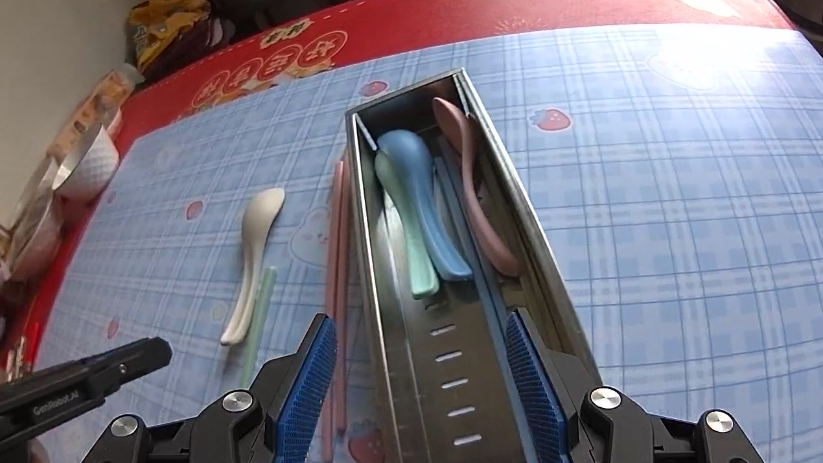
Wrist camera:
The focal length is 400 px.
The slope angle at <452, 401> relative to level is 2°.
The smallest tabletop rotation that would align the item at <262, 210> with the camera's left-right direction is 86°.
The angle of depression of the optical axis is 52°.
